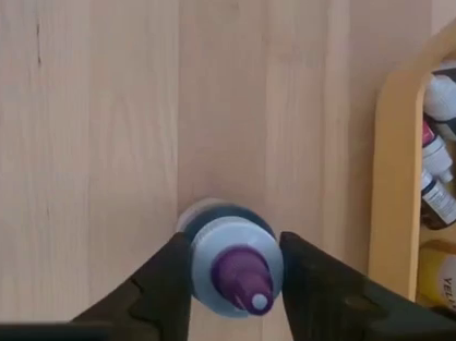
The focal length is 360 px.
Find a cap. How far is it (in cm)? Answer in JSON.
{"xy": [242, 281], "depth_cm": 8.3}
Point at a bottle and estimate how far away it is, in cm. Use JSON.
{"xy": [451, 110], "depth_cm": 17.1}
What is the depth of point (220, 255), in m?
0.095
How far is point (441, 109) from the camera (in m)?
0.171
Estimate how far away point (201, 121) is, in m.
0.191
